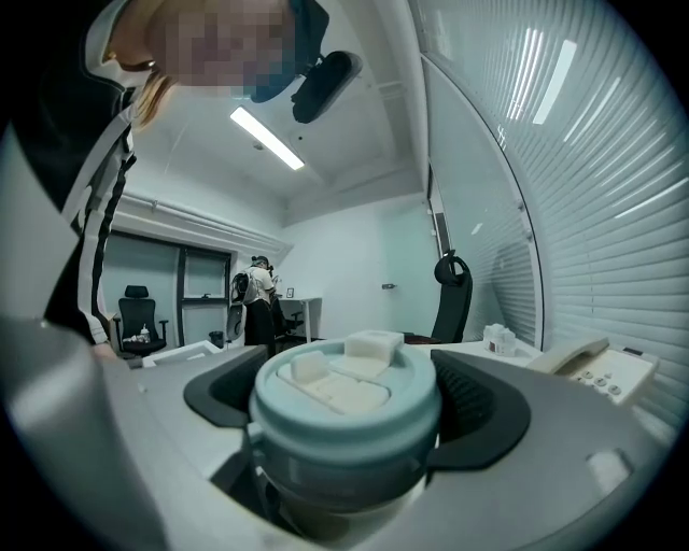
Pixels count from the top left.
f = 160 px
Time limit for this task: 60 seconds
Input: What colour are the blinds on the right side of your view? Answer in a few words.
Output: White or pale grey
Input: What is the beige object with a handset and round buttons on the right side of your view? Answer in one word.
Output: Telephone
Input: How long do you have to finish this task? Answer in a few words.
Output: 60 seconds
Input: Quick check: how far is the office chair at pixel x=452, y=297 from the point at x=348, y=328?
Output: About 221 cm.
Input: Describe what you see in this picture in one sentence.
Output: A fisheye view of an office shows a lidded cup between the gripper's dark jaws, with a person leaning in at the upper left, another person standing in the background, and chairs, a desk phone and window blinds around the room.
